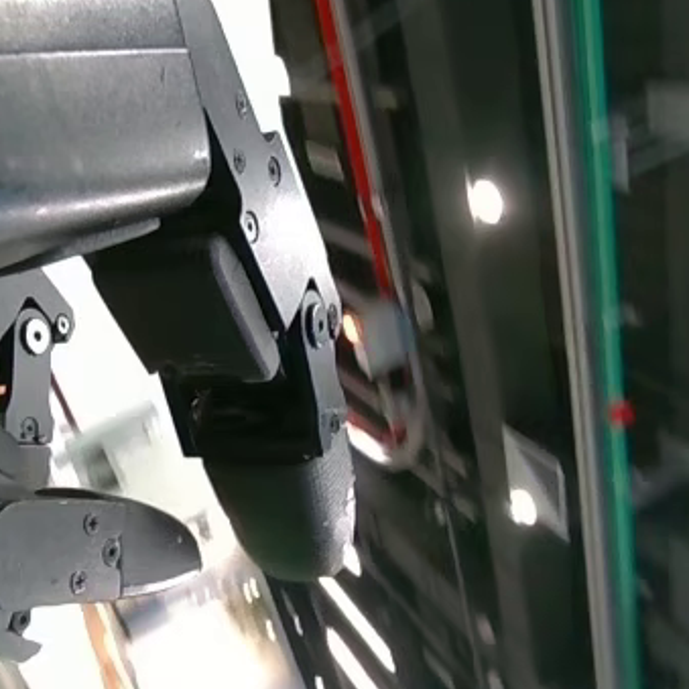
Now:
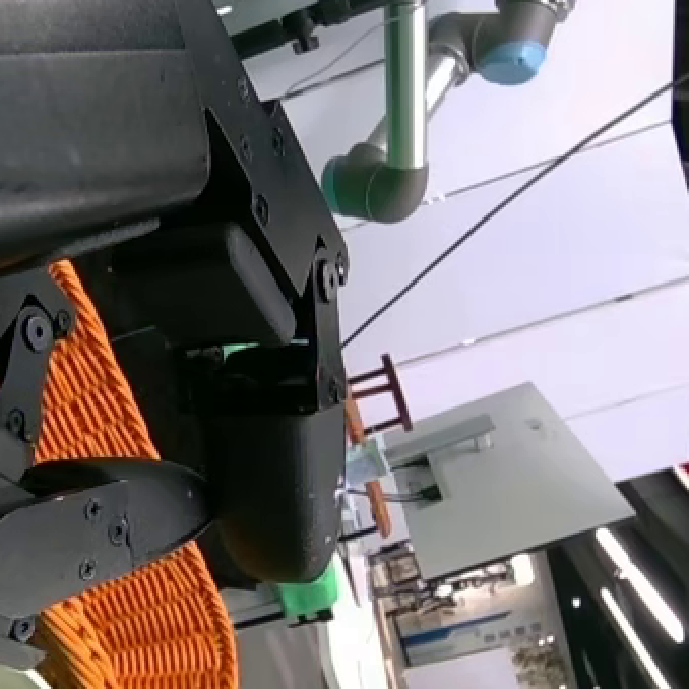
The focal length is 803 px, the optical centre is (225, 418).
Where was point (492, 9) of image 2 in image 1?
hidden
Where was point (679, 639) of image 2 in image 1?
[355, 566]
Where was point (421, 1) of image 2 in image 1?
hidden
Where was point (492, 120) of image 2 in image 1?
hidden
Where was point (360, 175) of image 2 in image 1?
hidden
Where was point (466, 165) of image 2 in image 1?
hidden
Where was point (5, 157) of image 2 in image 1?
on the gripper
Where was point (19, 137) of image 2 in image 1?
on the gripper
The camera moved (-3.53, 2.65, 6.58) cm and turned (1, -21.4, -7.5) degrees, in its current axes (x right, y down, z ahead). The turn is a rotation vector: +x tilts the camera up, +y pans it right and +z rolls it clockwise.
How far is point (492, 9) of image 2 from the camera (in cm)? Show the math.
Same point in image 1: hidden, so can't triangulate
Depth by eye ≈ 155.9 cm
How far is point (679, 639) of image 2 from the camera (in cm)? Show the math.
Same point in image 1: (355, 566)
Lens distortion: too large to triangulate
Depth by eye ≈ 510.0 cm
